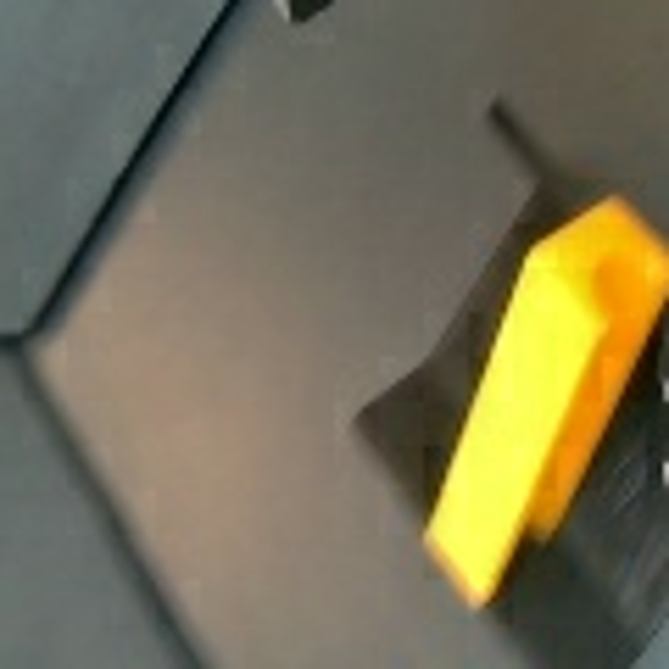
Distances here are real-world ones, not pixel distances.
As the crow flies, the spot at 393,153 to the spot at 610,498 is 0.147 meters.
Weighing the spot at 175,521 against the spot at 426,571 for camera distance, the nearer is the spot at 426,571.
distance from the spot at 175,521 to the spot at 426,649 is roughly 0.130 meters
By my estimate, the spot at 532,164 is 0.286 meters from the camera.
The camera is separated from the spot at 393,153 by 0.383 meters.
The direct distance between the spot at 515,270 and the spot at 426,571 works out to 0.099 meters.
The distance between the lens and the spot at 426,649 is 0.353 meters.
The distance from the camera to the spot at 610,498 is 0.317 meters.
